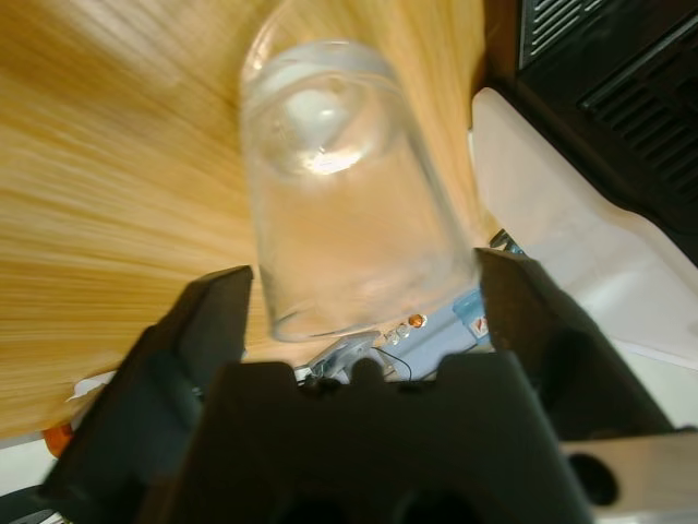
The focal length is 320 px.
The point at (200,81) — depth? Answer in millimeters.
The camera is 102mm from the point at (200,81).
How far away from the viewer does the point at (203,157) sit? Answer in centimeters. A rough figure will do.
About 13cm.
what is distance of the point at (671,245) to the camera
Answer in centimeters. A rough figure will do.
Roughly 12cm from the viewpoint.
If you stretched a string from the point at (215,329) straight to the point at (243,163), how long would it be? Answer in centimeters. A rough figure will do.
Estimated: 8cm.
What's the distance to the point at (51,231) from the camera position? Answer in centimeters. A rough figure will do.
It's 12cm away.
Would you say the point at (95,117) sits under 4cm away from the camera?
No
